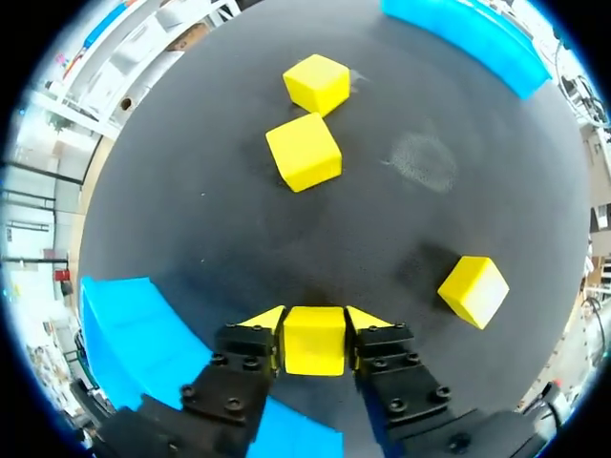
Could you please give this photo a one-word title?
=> Gripping
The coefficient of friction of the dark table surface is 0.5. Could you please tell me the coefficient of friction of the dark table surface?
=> The dark table surface has a coefficient of friction of 0.5.
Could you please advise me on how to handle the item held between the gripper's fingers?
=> Keep a gentle, steady grip.
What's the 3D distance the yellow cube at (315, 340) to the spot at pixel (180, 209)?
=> 13.3 centimetres.
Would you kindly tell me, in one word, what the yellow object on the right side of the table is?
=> Cube
